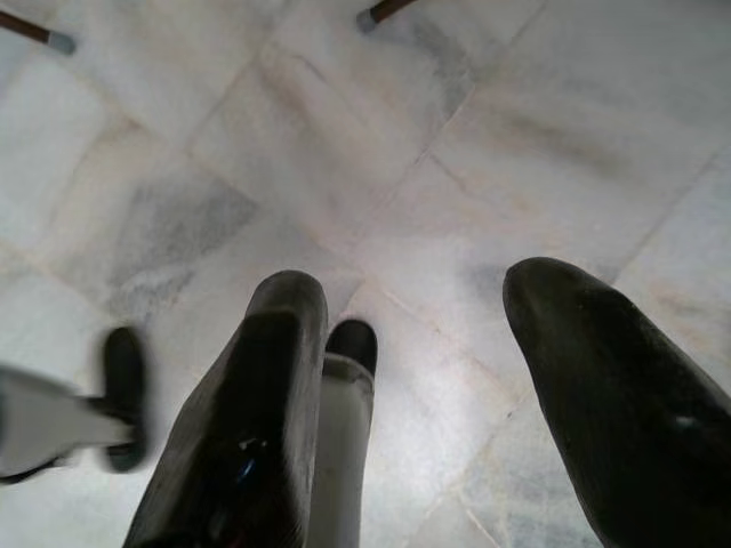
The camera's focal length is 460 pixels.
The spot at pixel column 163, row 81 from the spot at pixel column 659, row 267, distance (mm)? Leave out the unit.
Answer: 752
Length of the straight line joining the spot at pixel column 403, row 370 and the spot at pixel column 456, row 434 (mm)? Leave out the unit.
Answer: 112
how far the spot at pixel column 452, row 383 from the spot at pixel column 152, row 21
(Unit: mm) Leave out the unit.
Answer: 680
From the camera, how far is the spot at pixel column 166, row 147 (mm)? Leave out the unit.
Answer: 667
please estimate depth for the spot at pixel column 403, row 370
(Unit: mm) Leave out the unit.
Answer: 638
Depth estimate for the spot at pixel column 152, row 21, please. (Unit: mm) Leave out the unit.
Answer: 676
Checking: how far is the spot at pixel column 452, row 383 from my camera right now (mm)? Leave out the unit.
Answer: 634
